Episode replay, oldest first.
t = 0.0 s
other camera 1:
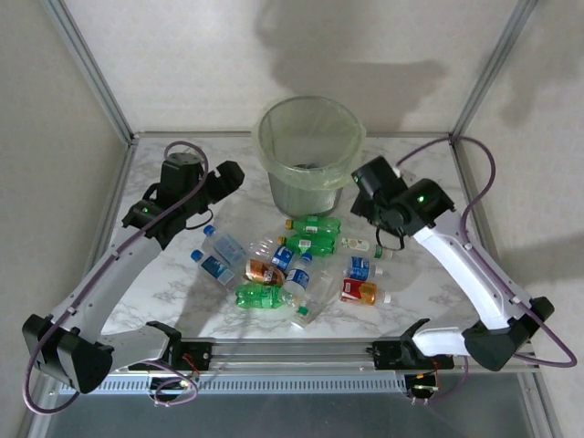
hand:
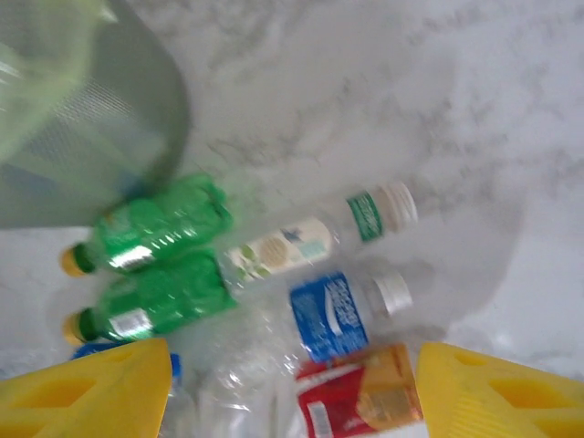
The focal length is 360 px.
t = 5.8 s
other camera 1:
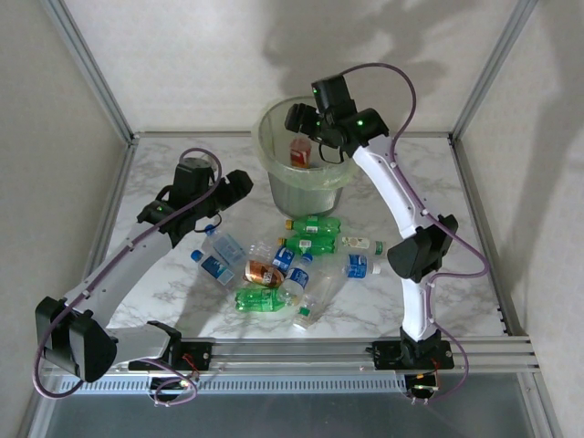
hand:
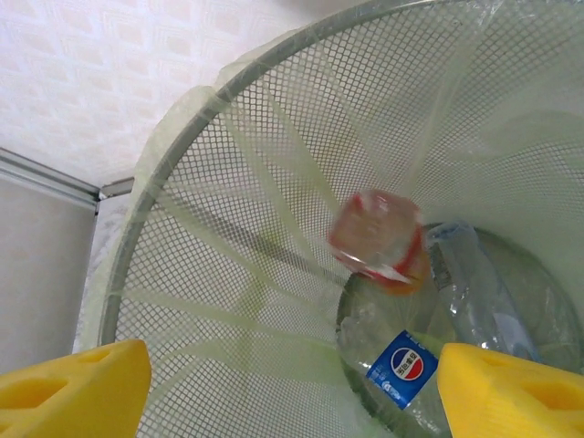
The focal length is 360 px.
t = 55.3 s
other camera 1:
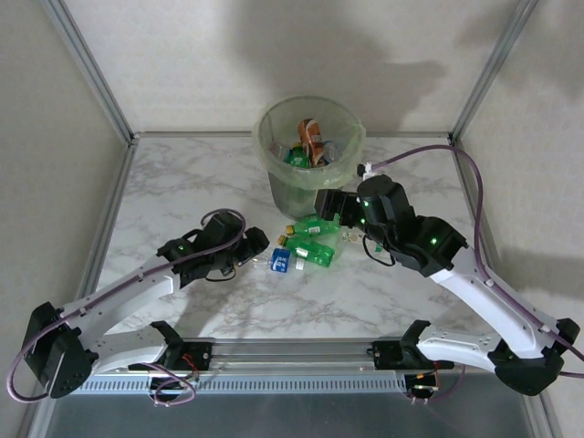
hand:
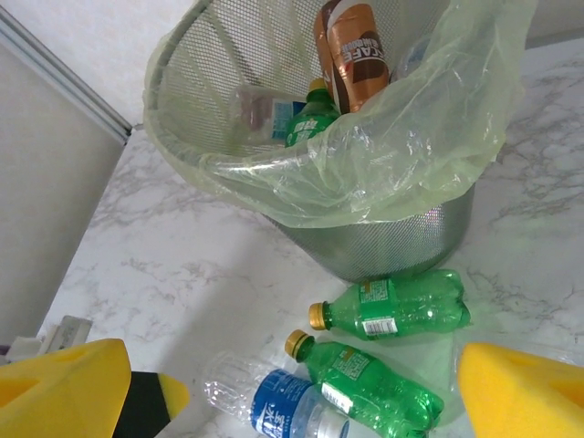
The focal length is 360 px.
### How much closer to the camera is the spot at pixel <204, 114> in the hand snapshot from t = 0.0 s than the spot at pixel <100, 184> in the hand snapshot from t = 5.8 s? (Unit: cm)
36.6 cm

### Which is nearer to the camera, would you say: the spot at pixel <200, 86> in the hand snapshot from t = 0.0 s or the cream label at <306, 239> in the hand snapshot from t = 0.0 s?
the cream label at <306, 239> in the hand snapshot from t = 0.0 s

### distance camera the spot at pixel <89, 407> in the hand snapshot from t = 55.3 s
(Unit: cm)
7.7 cm

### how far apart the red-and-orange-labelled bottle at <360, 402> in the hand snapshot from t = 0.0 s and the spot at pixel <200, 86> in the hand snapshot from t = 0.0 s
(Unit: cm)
31.7 cm

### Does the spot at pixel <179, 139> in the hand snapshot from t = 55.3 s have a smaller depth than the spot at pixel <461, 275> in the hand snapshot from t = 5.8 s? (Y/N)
Y

